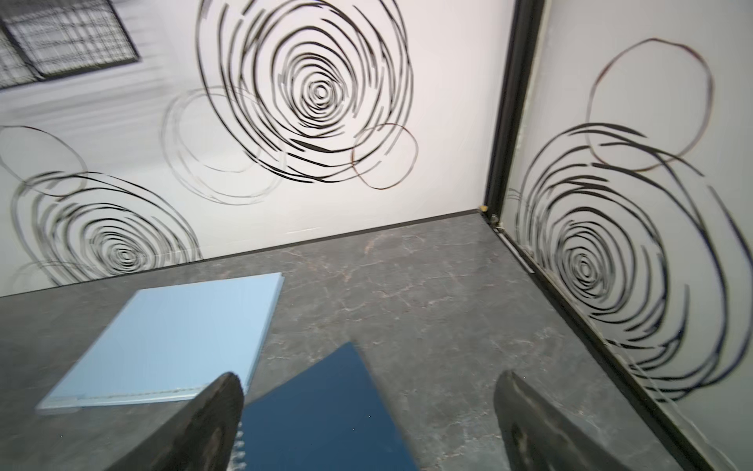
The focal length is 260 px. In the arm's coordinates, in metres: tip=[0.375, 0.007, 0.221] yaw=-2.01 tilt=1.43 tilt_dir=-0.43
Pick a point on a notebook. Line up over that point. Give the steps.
Notebook: pixel (184, 332)
Going straight down, the gripper lands: below the image
Offset right in the image ≈ -0.295 m
Offset up in the image ≈ 0.192 m
Image right, in the arm's axes = (cos(yaw), sin(yaw)) = (cos(-2.01), sin(-2.01)) = (-0.425, -0.905)
Image up, in the arm's axes = (-sin(yaw), cos(yaw)) = (0.905, -0.425)
Move = offset right × image right + offset up × image up = -0.295 × (-0.425, -0.905) + 0.192 × (0.905, -0.425) = (0.299, 0.185) m
Target = tip + move = (0.375, 0.007) + (0.299, 0.185) = (0.674, 0.192) m
Length of the move = √(0.299² + 0.185²) = 0.352 m
Lined up before the move (within 0.02 m)? 0.352 ≥ 0.02, so no
